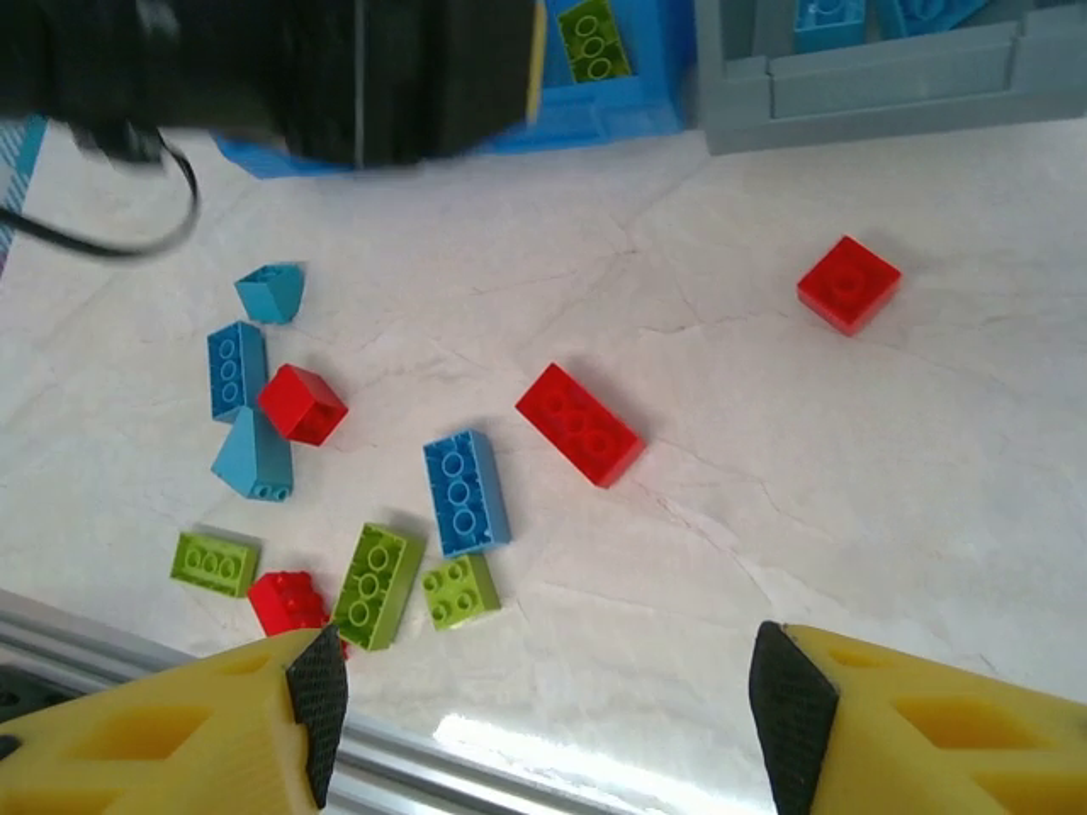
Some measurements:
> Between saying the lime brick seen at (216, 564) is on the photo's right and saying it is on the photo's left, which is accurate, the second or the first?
the second
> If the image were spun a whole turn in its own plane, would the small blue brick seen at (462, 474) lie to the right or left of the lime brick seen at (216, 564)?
right
